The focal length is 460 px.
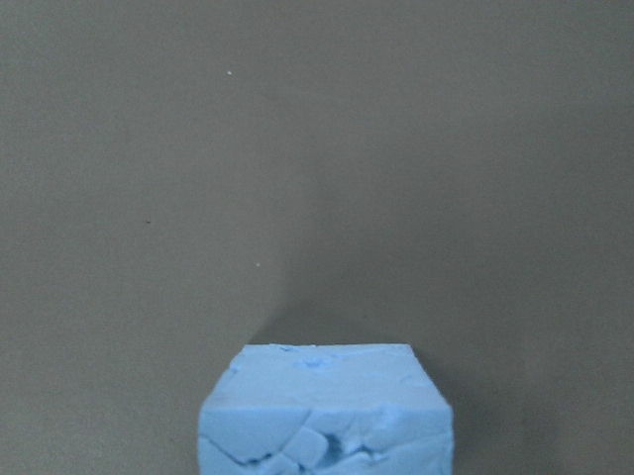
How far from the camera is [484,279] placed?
6.55 inches

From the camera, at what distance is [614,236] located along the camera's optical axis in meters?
0.165

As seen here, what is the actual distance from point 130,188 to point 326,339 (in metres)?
0.092

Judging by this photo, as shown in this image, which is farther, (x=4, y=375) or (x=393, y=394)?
(x=4, y=375)

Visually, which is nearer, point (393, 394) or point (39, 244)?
point (393, 394)

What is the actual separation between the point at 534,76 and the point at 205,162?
0.123 metres

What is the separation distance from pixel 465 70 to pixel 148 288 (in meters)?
0.141

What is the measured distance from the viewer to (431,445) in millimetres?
106

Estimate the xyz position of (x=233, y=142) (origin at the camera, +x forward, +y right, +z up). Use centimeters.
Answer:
(17.0, -3.1, 3.6)

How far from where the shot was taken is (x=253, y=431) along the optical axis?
4.16 inches

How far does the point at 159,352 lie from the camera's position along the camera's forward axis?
0.172 m

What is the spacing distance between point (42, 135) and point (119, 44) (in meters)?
0.045

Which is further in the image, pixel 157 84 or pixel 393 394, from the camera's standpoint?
pixel 157 84

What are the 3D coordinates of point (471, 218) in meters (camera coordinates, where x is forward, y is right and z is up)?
(0.167, 0.055, 0.008)

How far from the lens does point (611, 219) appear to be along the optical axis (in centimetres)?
16.5

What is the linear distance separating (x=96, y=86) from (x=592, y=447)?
22.5 cm

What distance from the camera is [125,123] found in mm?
171

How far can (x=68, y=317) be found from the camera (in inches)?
6.79

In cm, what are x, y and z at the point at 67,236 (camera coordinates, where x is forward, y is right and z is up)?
(17.2, -9.3, 0.2)

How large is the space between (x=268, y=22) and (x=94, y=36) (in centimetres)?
6.5

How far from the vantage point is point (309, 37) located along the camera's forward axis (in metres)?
0.169
